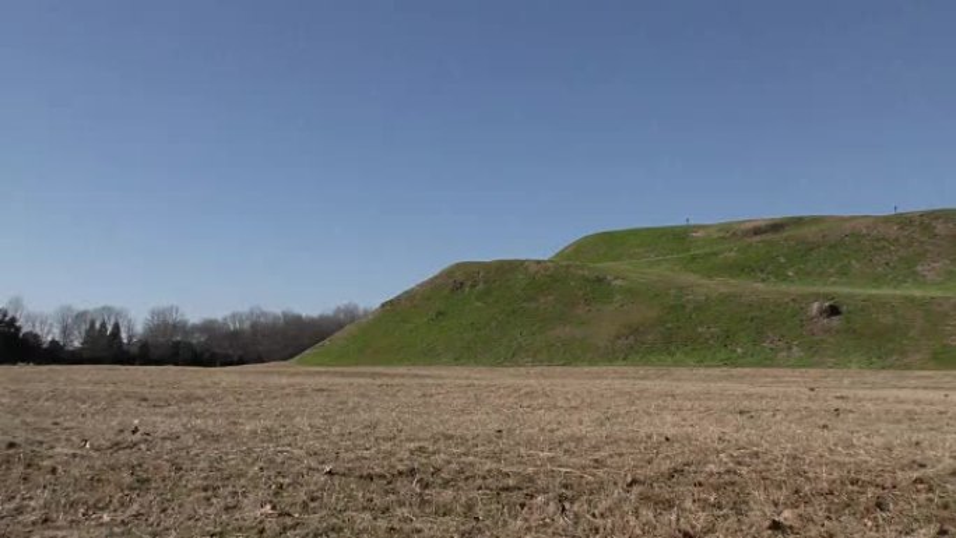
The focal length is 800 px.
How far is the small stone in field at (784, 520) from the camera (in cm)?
930.5
